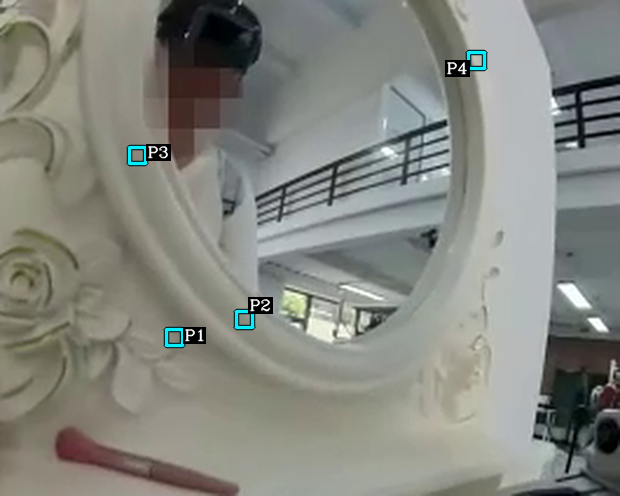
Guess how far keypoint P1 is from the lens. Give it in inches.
9.3
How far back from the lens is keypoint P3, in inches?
9.1
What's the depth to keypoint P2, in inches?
10.1
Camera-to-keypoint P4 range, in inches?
22.6
